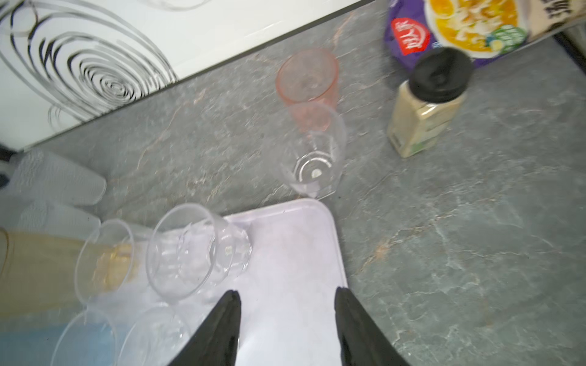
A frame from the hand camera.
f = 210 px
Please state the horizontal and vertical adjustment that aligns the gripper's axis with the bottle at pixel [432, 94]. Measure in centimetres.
It's 11.9 centimetres right and 7.2 centimetres up in the gripper's frame.
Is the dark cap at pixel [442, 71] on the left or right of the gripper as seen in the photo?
The answer is right.
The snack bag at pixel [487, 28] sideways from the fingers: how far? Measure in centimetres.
Around 25.3 centimetres right.
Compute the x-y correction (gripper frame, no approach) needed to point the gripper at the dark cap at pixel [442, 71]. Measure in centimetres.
Shift 12.5 centimetres right and 8.7 centimetres up.
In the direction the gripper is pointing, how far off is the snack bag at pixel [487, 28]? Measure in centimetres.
24.3 centimetres along the approach axis.
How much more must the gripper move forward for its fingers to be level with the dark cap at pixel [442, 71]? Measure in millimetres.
Still 117 millimetres.
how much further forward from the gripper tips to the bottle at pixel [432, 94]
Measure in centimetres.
Roughly 11.2 centimetres ahead of the tips.
